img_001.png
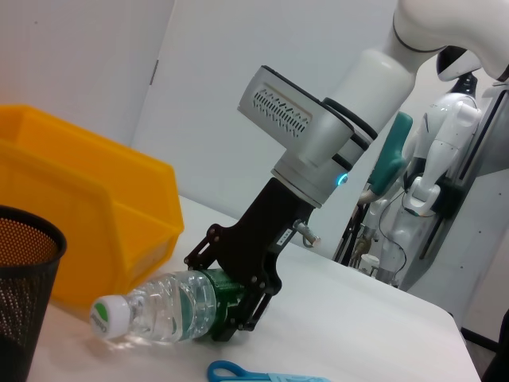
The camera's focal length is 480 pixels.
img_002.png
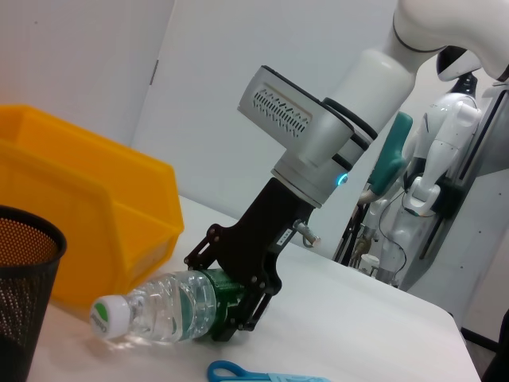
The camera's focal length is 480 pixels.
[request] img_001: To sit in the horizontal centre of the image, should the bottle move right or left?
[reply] right
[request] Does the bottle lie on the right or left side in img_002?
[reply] left
